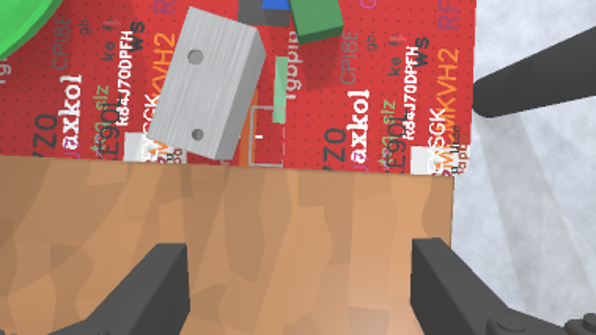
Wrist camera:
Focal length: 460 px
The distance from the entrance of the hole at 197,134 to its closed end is 1.1 cm.
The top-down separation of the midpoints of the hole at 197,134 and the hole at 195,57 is 4.0 cm.
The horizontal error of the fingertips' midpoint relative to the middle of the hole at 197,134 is 7.0 cm.
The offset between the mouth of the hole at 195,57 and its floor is 0.5 cm.
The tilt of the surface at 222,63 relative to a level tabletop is 0 degrees.
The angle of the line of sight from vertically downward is 1 degree.
